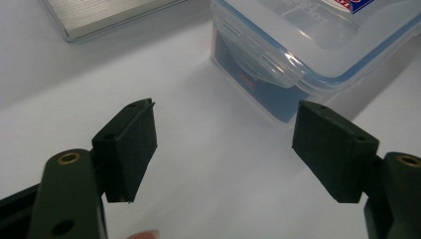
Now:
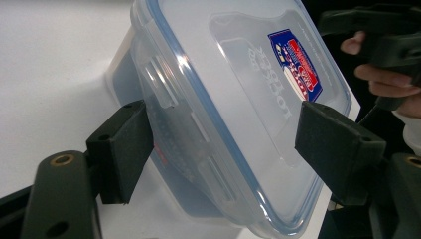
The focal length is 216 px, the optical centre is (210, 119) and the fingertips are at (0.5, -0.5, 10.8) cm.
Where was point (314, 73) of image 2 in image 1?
out of view
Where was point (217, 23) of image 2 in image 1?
out of view
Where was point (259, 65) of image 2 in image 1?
[292, 1]
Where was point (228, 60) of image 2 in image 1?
[261, 3]
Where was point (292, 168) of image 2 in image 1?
[335, 51]
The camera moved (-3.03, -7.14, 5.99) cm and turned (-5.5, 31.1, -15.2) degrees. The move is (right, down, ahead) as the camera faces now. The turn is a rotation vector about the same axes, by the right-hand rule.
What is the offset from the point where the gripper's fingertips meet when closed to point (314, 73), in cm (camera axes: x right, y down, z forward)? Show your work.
In image 1: out of view, so can't triangulate
Estimated depth ≈ 15.8 cm
Right of the camera = (x - centre x) × depth / focal length = (314 - 210) × 15.8 / 216 = 7.6 cm
Down from the camera = (y - centre y) × depth / focal length = (73 - 119) × 15.8 / 216 = -3.4 cm
Offset = (right, down, depth) - fingertips = (7.6, -3.4, 15.8) - (0.5, -0.5, 10.8) = (7.1, -2.9, 5.0) cm
Would the fingertips close on that exact spot? no
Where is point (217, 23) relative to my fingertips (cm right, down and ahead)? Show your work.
In image 1: out of view, so can't triangulate
Estimated depth ≈ 10.1 cm
Right of the camera = (x - centre x) × depth / focal length = (217 - 210) × 10.1 / 216 = 0.3 cm
Down from the camera = (y - centre y) × depth / focal length = (23 - 119) × 10.1 / 216 = -4.5 cm
Offset = (right, down, depth) - fingertips = (0.3, -4.5, 10.1) - (0.5, -0.5, 10.8) = (-0.2, -4.0, -0.7) cm
Would the fingertips close on that exact spot? no
